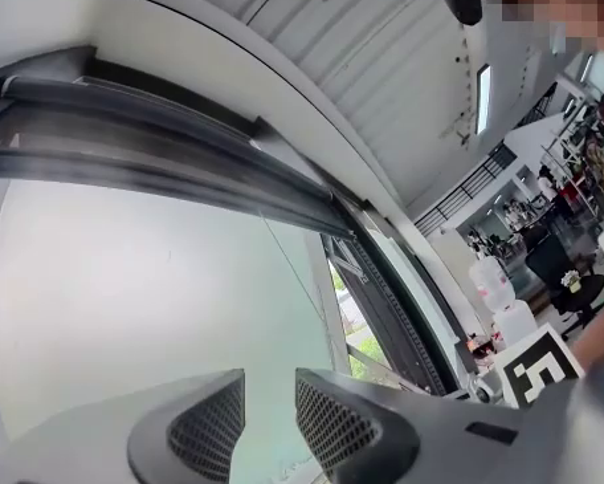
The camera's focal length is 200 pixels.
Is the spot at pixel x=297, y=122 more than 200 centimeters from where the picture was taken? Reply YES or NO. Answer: NO
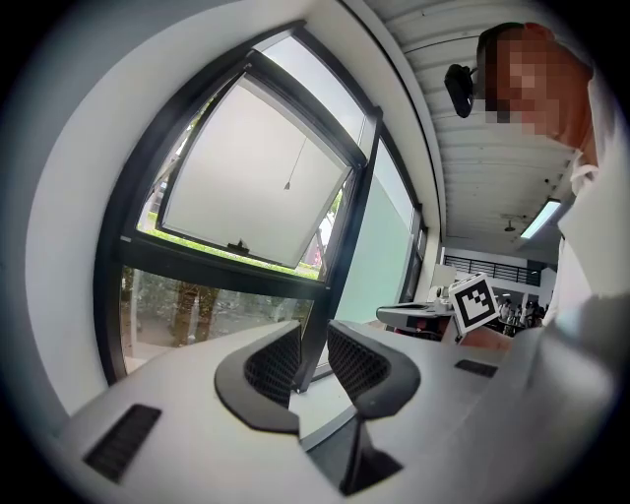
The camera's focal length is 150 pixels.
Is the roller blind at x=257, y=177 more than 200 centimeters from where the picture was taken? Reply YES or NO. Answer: NO
